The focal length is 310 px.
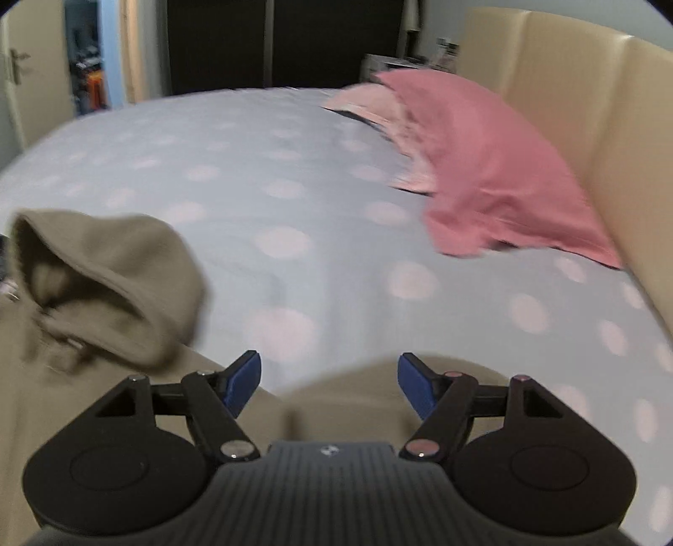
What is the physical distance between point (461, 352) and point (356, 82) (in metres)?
2.14

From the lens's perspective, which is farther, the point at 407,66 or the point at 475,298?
the point at 407,66

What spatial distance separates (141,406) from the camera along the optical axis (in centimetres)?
6.8

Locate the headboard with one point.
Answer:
(588, 126)

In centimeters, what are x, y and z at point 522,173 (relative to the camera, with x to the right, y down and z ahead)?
(33.6, -19.3, 45.2)

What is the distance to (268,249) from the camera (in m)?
0.42

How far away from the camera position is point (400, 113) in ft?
2.40

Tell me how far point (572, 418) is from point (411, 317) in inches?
11.99

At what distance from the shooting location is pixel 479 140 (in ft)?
1.55

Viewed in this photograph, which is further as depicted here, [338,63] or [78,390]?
[338,63]

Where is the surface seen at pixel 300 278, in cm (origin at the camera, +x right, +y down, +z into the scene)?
(-3.7, -0.6, 38.6)

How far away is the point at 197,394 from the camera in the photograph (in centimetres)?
7.9

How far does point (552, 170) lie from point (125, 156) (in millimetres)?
972

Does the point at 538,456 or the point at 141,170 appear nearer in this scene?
the point at 538,456

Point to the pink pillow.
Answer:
(496, 177)

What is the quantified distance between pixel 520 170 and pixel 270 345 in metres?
0.49

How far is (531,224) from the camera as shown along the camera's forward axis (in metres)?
0.46

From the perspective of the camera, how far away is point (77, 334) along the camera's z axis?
227mm

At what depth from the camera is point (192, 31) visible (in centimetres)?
147.2
